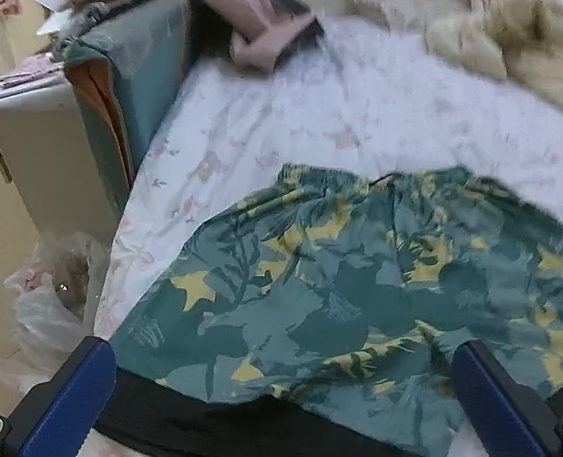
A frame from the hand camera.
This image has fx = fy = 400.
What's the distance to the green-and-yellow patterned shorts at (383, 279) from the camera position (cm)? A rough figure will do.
~38cm
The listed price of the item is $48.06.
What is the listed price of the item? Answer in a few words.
$48.06
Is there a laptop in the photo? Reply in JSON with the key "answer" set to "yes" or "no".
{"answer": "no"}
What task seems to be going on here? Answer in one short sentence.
The gripper seems to be handling or folding clothes on a bed.
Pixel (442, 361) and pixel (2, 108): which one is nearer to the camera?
pixel (442, 361)
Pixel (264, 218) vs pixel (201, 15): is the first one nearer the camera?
yes
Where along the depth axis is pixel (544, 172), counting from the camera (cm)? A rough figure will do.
~56cm
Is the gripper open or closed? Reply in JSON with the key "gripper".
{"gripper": "open"}
